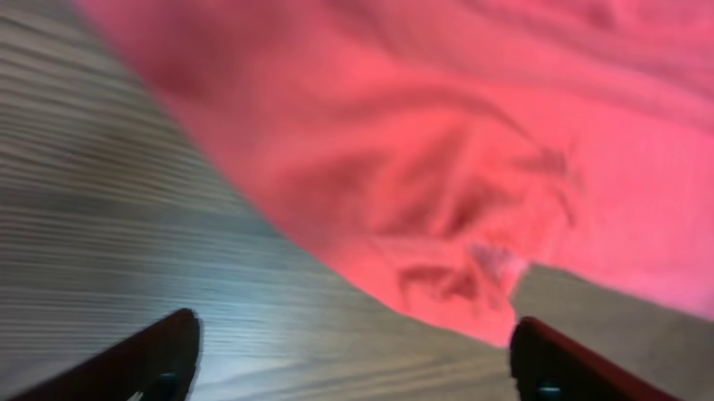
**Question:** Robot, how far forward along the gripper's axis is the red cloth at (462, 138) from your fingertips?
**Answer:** Around 14.2cm to go.

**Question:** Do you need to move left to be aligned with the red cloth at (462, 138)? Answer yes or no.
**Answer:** No.

